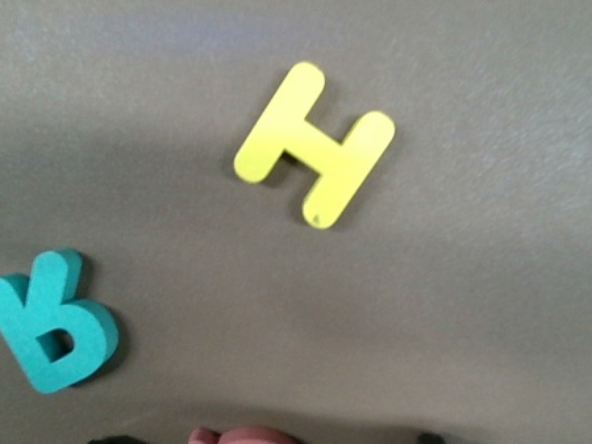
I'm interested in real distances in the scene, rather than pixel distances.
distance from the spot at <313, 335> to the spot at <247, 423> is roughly 3 cm
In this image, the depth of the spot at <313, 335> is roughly 14 cm.
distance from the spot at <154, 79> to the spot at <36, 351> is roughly 8 cm
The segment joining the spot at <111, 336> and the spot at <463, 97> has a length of 11 cm.
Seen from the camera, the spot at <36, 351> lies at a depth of 13 cm.
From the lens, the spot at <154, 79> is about 13 cm away.
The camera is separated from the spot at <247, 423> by 14 cm.
